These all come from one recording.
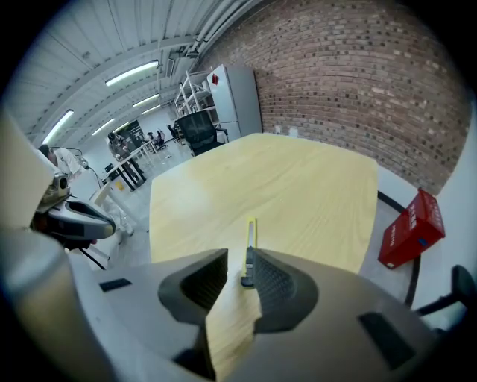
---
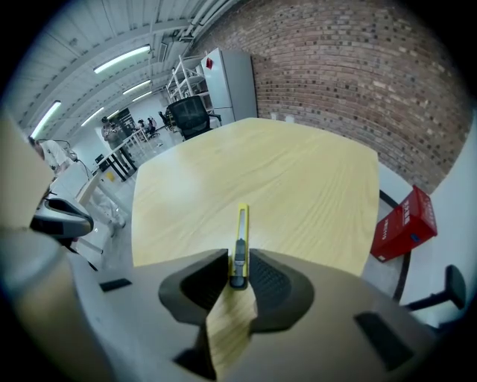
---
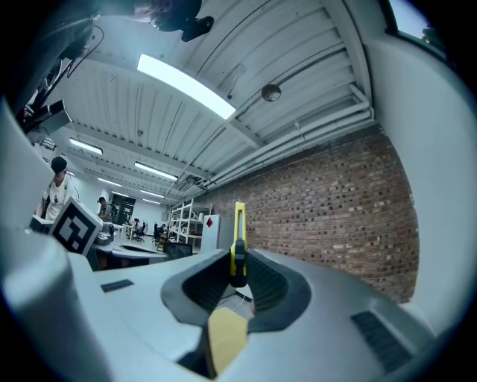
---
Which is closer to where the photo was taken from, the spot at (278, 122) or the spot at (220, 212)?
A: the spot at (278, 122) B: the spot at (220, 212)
A: the spot at (278, 122)
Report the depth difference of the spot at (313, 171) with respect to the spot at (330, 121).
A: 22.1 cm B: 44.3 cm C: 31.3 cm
B: 44.3 cm
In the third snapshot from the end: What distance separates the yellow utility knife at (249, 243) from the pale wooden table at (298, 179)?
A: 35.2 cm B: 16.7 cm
B: 16.7 cm
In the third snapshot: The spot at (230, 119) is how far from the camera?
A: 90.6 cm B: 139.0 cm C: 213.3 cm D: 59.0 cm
B: 139.0 cm
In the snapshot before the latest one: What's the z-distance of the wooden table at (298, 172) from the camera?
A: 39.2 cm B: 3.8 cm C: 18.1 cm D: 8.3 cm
C: 18.1 cm
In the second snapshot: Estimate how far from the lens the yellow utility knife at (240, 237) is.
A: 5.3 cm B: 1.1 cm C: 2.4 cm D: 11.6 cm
D: 11.6 cm
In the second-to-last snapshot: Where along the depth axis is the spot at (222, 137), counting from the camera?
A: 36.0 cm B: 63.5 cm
A: 36.0 cm
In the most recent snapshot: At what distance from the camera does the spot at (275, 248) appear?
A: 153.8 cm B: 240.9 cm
A: 153.8 cm
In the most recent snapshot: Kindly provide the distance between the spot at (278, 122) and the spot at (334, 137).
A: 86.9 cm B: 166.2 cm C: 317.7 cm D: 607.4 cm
A: 86.9 cm
